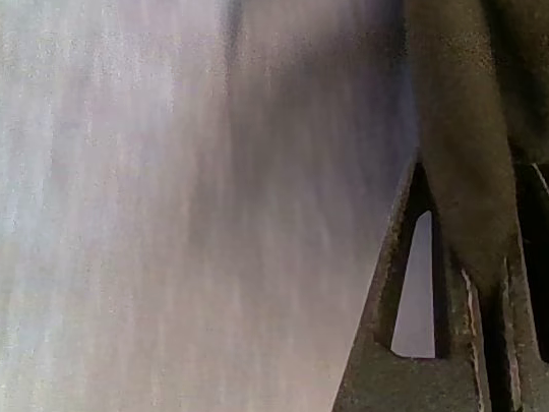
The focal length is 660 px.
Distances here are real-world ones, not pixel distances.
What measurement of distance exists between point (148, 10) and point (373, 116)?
0.169ft

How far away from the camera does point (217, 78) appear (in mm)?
141

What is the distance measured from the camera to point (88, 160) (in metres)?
0.136

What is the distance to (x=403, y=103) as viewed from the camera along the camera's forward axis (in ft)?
0.493

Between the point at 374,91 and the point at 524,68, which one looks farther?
the point at 374,91

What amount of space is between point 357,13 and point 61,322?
0.288ft

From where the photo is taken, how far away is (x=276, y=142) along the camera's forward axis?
14.4 cm

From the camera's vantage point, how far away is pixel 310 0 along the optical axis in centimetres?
14.5

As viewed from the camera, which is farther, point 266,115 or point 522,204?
point 266,115

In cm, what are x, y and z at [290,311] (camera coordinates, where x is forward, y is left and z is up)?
(14.3, -0.4, -2.2)

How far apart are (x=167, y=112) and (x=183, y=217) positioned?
0.070 feet

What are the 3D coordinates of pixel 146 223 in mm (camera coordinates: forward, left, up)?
(139, 24, -3)

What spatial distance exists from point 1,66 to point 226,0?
0.044 meters

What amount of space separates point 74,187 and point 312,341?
0.185 ft

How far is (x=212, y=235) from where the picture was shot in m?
0.141

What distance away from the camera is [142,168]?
13.8 cm

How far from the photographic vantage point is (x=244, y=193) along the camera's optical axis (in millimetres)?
143

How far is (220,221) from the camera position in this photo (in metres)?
0.142

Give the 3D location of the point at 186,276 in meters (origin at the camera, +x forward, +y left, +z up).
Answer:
(0.140, 0.017, -0.014)

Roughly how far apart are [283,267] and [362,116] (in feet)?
0.124
